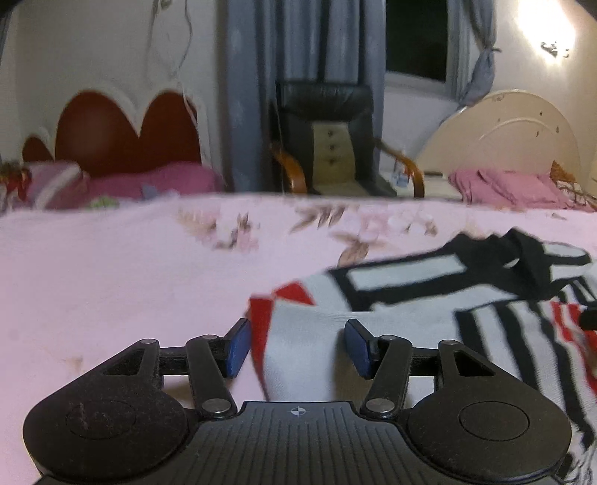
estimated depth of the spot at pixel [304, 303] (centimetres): 18.7
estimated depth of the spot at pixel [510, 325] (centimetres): 15.6
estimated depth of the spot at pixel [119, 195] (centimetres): 110.2
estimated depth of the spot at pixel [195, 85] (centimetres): 116.2
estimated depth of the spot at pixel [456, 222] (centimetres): 29.5
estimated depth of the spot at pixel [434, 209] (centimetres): 31.5
